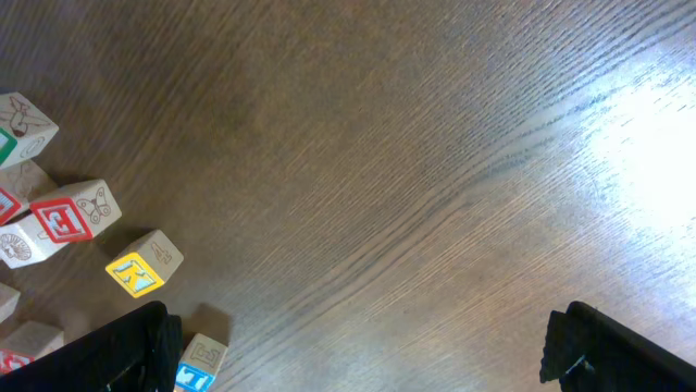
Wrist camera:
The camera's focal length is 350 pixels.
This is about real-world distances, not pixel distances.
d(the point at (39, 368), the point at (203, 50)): 18.4 centimetres
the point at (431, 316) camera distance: 28.1 centimetres
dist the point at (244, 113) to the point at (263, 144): 2.2 centimetres
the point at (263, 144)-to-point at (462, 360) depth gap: 7.6 centimetres
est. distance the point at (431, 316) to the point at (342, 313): 7.1 centimetres
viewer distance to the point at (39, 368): 6.0 centimetres
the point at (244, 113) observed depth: 21.8 centimetres
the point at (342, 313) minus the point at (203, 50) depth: 8.1 centimetres
